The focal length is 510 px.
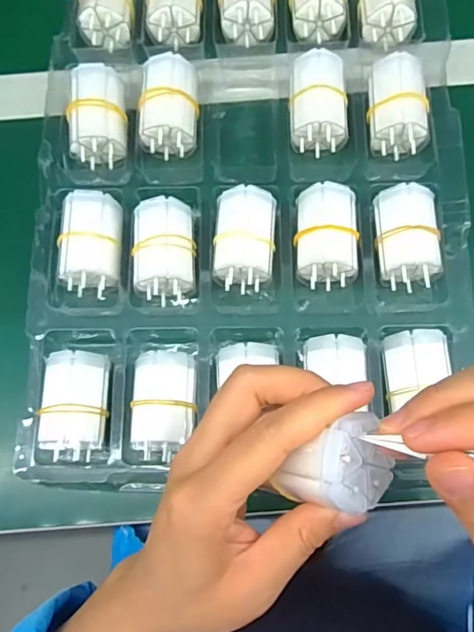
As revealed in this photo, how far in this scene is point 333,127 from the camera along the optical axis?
352mm

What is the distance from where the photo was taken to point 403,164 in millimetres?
360

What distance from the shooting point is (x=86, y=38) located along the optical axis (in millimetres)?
398

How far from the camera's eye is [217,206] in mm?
344

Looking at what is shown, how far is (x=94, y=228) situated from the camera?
33.2 centimetres

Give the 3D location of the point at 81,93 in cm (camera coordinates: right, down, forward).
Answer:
(-10.3, -14.7, 35.9)

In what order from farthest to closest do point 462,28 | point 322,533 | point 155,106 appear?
point 462,28, point 155,106, point 322,533

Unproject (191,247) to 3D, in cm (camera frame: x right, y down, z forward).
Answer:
(-2.9, -4.3, 33.4)

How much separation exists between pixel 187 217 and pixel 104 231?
0.175ft

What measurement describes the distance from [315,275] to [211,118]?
151 millimetres

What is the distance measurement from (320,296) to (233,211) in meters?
0.079

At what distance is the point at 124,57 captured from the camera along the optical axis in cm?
40.5

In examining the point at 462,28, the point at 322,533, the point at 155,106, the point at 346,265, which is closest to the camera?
the point at 322,533

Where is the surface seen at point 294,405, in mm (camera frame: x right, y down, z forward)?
(22, 34, 188)

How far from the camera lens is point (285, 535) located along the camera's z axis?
0.199 metres

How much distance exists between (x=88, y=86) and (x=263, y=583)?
32.6 centimetres

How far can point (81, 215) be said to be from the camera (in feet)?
1.090

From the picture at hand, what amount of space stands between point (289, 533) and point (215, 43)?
33.9 centimetres

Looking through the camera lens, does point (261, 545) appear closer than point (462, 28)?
Yes

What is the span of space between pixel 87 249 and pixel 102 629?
21.5 centimetres

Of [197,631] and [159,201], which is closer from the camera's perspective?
[197,631]

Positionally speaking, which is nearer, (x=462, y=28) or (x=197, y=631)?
(x=197, y=631)

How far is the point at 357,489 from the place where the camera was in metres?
0.184
